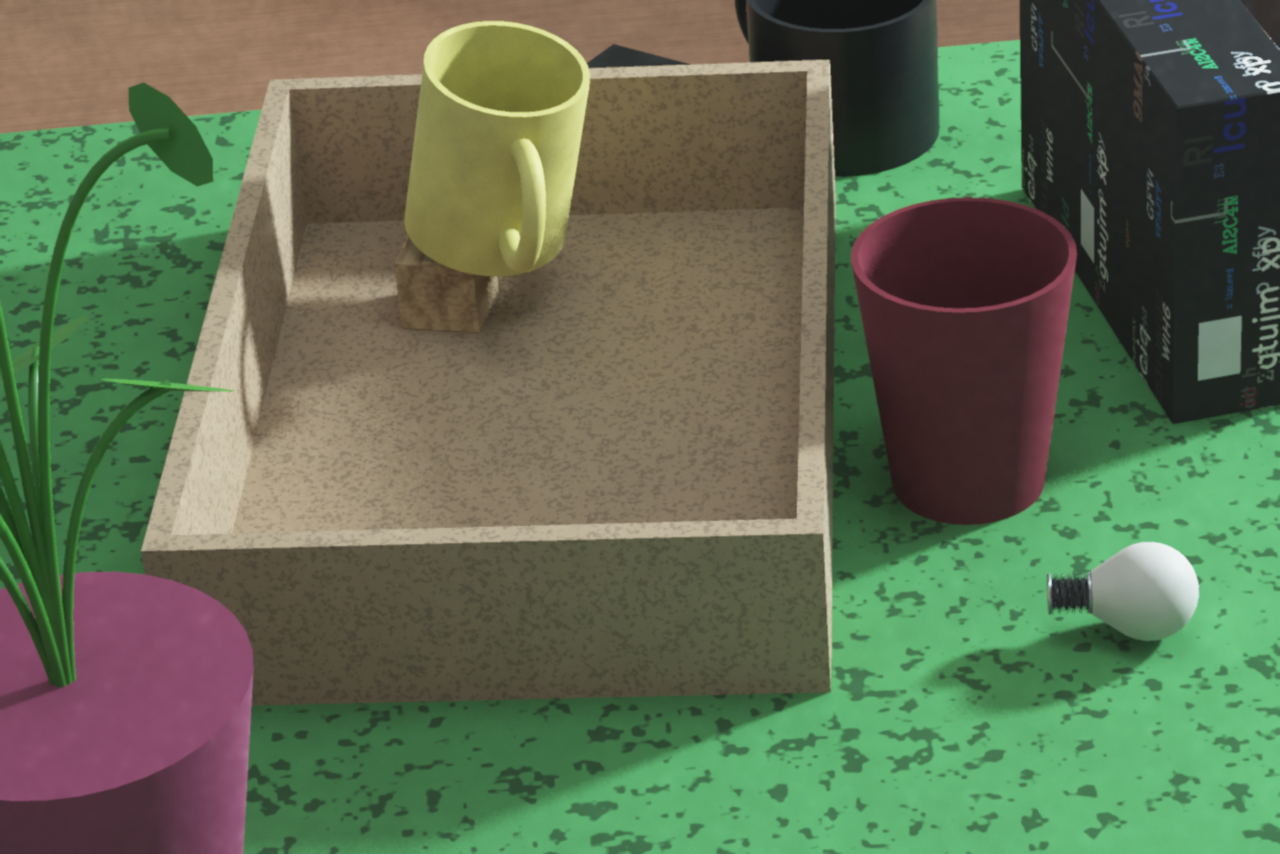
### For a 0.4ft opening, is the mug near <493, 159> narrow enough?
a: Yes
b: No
a

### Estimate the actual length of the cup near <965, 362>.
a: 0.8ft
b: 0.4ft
b

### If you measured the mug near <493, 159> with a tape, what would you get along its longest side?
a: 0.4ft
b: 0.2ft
a

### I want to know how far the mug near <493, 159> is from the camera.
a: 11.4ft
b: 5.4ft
b

